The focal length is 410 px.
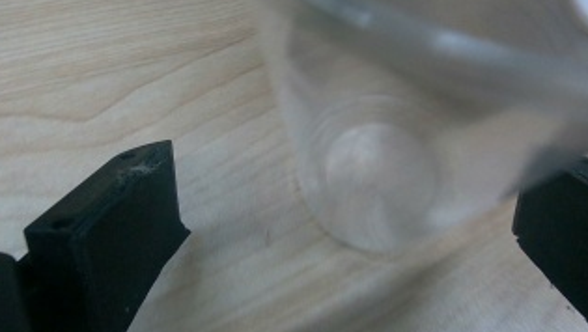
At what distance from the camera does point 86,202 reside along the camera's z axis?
0.220 feet

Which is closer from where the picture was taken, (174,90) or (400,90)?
(400,90)

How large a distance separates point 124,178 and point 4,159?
71 millimetres

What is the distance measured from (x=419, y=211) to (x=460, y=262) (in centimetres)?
2.3

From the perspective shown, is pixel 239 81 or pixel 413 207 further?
pixel 239 81

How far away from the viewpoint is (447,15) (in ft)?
0.487

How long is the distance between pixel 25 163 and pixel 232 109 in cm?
6.2

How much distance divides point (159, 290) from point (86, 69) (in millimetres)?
79

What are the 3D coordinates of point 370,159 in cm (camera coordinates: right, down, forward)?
(2.1, -0.2, 11.1)

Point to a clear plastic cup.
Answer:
(376, 166)

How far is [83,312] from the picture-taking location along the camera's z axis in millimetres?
64

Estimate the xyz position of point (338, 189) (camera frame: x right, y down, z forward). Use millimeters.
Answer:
(12, 6, 108)

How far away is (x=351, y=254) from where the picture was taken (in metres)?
0.115

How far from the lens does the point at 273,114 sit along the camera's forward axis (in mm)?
133

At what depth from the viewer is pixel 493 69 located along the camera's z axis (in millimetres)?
112

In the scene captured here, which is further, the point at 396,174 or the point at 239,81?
the point at 239,81

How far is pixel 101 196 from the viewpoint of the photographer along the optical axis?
0.069 metres

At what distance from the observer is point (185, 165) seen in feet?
0.408
